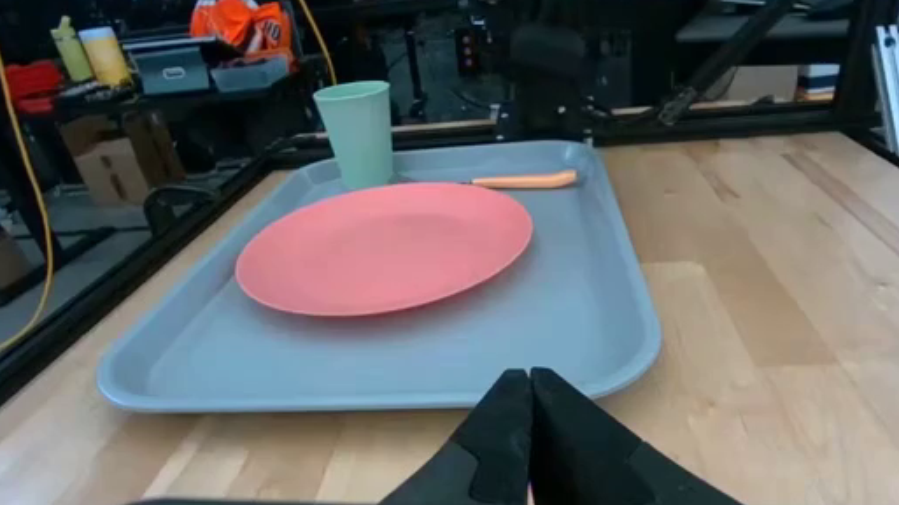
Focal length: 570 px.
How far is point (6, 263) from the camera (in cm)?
243.8
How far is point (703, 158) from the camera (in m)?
0.644
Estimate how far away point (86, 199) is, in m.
3.376
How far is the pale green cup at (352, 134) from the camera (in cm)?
60.7
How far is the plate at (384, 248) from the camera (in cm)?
45.4
